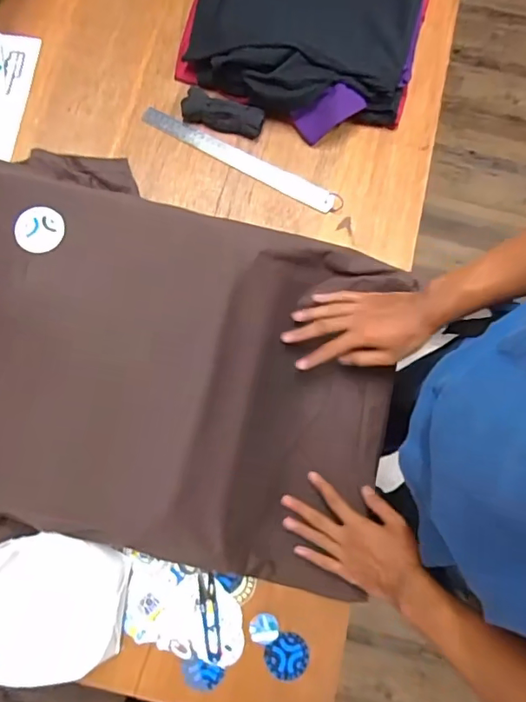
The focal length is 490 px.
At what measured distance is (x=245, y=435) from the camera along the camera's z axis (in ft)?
2.094

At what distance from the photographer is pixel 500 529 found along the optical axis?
1.159 ft

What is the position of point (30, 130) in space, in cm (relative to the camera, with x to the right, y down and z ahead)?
(-36.4, -34.4, 74.4)

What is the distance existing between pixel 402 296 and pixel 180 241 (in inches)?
11.35

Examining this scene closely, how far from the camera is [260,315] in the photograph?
64.5 centimetres

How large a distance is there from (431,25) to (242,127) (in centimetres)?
39.6

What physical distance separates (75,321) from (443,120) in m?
1.521

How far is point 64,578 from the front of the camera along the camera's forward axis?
0.641 meters

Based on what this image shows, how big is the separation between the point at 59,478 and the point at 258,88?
0.593m

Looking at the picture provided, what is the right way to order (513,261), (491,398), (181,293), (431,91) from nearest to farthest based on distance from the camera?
1. (491,398)
2. (513,261)
3. (181,293)
4. (431,91)

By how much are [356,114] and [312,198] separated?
142 mm

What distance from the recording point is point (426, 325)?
58.5 centimetres

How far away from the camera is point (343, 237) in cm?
73.3

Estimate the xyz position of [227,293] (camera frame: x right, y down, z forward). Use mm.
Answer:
(-46, -75, 629)

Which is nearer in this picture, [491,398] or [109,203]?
[491,398]

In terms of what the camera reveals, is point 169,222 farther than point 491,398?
Yes

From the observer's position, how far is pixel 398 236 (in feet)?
2.430

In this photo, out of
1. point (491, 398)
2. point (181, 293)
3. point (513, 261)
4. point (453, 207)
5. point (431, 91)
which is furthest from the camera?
point (453, 207)

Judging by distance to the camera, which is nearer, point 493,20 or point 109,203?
point 109,203

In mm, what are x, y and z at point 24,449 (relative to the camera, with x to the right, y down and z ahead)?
(-268, 110, 542)

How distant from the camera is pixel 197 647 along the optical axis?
2.074ft

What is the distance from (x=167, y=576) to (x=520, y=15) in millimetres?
2098

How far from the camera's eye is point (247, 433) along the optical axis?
64.0 centimetres
